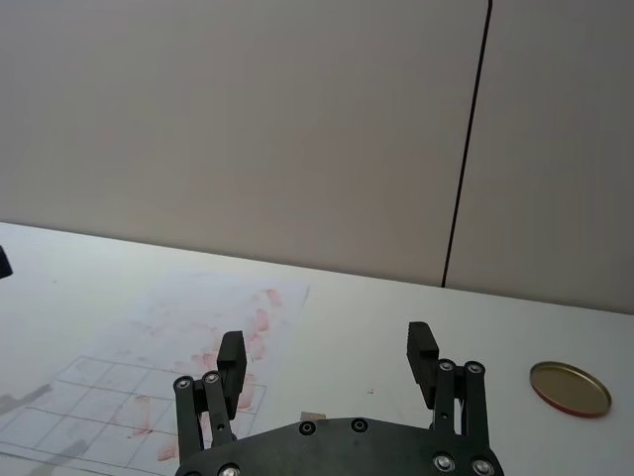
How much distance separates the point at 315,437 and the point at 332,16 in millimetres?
460

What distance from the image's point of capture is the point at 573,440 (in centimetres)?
32.3

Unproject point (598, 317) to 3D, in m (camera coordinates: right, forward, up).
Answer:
(0.352, 0.478, -0.098)

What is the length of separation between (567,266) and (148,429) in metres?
0.500

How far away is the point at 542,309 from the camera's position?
491mm

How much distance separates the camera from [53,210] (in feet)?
2.159

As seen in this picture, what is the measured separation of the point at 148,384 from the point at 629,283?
561 mm

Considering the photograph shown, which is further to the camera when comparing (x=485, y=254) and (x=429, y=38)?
(x=485, y=254)

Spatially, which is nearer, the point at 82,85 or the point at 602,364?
the point at 602,364

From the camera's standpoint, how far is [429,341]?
15.6 centimetres

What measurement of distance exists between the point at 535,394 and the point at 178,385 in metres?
0.359

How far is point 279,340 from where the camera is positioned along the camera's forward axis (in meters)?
0.427

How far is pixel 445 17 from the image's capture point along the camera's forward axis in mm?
417

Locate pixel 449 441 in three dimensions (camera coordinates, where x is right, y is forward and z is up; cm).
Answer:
(3.4, 9.9, -5.2)

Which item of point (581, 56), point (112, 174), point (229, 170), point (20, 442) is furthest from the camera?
point (112, 174)

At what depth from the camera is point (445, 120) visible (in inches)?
18.01

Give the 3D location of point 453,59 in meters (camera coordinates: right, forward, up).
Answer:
(0.154, 0.431, 0.198)

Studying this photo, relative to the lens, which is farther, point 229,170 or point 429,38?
point 229,170

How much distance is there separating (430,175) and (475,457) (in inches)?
16.75

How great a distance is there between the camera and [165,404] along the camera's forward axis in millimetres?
344

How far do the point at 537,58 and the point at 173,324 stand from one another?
19.43 inches

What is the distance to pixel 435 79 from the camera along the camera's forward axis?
1.454ft

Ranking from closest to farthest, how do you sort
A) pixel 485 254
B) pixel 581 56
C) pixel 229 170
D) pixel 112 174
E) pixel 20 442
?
pixel 20 442 < pixel 581 56 < pixel 485 254 < pixel 229 170 < pixel 112 174
